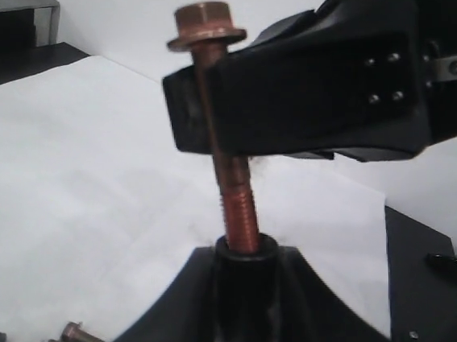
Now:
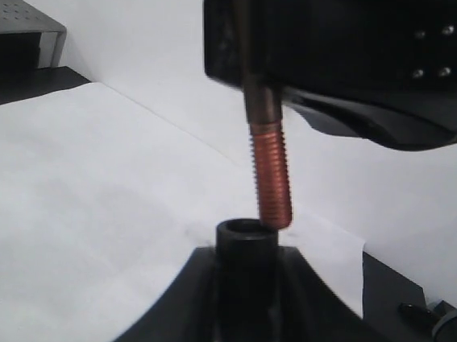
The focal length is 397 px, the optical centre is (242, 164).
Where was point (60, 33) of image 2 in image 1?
[53, 8]
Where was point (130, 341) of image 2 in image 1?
on the gripper
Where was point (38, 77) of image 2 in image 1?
[35, 56]
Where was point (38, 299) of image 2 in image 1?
[51, 272]
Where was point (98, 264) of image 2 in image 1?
[110, 234]
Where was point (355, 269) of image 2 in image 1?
[377, 223]
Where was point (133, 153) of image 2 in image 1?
[138, 123]
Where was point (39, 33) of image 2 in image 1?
[31, 9]
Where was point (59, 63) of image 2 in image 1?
[56, 40]
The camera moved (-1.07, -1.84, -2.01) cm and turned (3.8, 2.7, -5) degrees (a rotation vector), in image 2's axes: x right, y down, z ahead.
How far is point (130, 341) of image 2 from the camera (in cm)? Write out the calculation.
In image 1: it moves with the camera, so can't triangulate
Depth ≈ 7.0 cm
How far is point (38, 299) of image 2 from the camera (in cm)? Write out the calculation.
In image 1: (51, 272)
Lens distortion: small
Without the rotation = (51, 272) rotated by (-3.8, -2.7, 5) degrees = (13, 285)
Disparity in x = 13 - 38 = -25 px
Pixels from centre = 13 - 242 = -229 px
Depth = (focal length * move right - pixels from centre * move ahead) / disparity = (397 * (-1.07) - (-229) * (-2.01)) / (-25) = (-424.79 - 460.29) / (-25) = -885.08 / (-25) = 35.4 cm
